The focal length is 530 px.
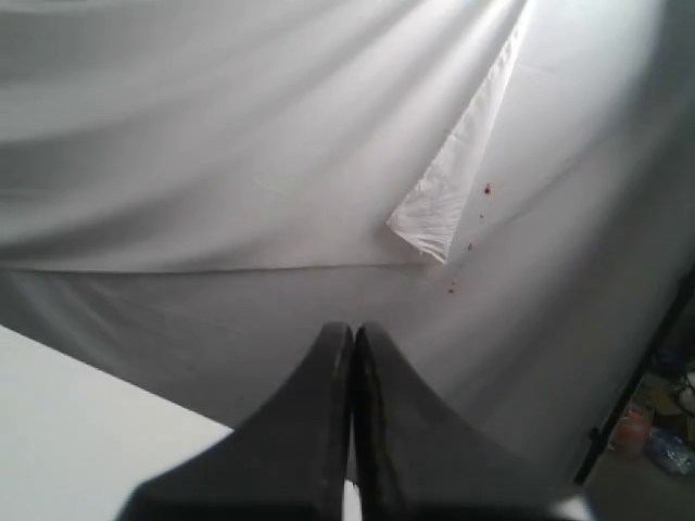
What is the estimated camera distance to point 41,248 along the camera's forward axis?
4.372 ft

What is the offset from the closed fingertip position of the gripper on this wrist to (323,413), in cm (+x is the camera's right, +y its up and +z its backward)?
(-0.5, 0.9, 4.3)

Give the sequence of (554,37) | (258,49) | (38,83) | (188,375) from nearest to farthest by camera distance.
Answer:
(554,37) < (258,49) < (38,83) < (188,375)

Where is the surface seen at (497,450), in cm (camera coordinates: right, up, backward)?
(1.8, -2.6, -6.5)

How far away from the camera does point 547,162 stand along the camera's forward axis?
1.139 metres

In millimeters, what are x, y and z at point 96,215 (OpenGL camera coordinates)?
(-596, 56, -1283)

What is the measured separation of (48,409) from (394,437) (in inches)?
29.82

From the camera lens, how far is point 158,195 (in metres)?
1.256

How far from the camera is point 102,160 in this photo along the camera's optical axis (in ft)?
4.094

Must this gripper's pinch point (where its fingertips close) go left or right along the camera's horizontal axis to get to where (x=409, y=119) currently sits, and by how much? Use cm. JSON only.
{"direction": "right", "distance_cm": 13.4}

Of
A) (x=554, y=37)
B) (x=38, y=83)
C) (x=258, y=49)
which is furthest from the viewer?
(x=38, y=83)

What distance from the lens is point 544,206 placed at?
116.5 centimetres

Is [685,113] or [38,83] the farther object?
[38,83]

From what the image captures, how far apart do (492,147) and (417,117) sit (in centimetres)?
17.1

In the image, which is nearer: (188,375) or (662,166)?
(662,166)

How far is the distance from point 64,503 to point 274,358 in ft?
2.533

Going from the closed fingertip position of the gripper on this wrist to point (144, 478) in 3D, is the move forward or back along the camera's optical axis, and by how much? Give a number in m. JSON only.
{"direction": "forward", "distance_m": 0.523}

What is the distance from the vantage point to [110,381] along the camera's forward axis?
0.785 m

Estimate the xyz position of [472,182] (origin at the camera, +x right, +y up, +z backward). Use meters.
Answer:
(0.274, 0.122, -1.165)

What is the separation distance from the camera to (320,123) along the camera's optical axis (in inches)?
46.05

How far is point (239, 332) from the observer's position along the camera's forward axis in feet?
4.376

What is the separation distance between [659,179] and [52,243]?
4.562ft

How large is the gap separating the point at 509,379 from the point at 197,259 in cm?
79.5

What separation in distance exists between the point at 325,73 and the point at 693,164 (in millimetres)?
781

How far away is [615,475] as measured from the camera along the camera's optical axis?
1.272 meters

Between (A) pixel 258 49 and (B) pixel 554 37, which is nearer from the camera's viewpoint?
(B) pixel 554 37

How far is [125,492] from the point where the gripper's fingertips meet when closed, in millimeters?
613
